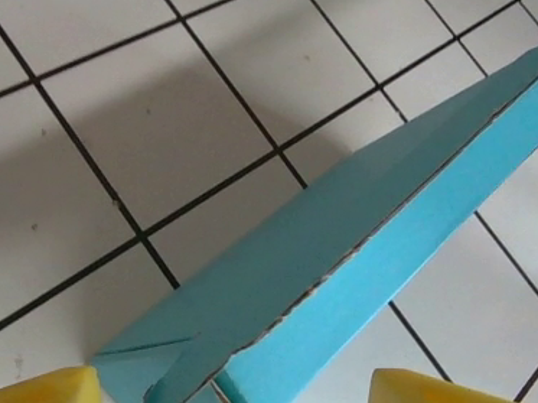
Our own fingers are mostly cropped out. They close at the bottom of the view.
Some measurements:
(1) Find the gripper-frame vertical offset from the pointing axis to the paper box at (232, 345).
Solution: Down 0.031 m.
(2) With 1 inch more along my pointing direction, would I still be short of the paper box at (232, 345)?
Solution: Yes.
